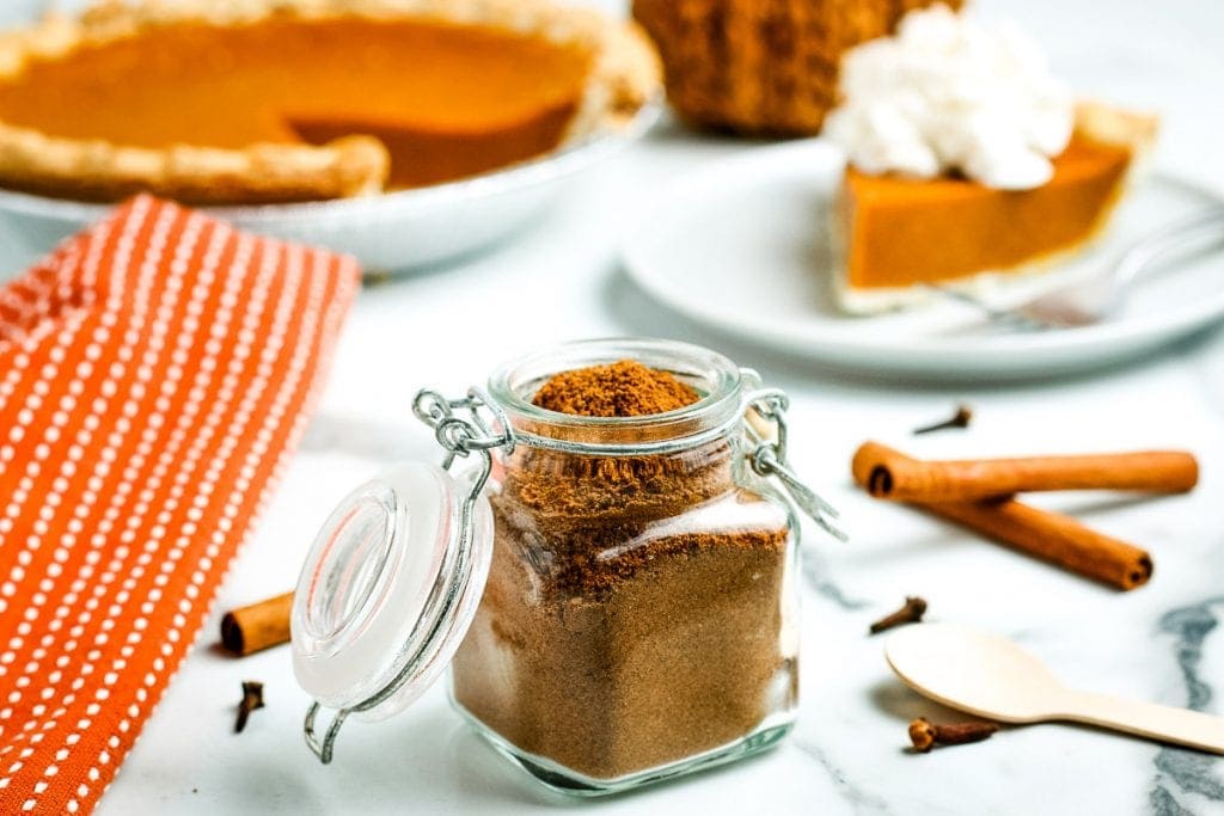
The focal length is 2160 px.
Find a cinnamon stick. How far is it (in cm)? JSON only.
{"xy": [1019, 473], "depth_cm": 43.3}
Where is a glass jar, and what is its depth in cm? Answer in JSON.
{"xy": [576, 575], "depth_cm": 34.2}
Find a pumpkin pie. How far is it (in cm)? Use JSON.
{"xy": [979, 218], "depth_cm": 56.6}
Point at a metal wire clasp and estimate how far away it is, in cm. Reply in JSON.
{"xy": [453, 443], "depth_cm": 35.5}
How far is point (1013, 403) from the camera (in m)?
0.503
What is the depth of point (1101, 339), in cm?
50.0
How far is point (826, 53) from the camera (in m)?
0.688
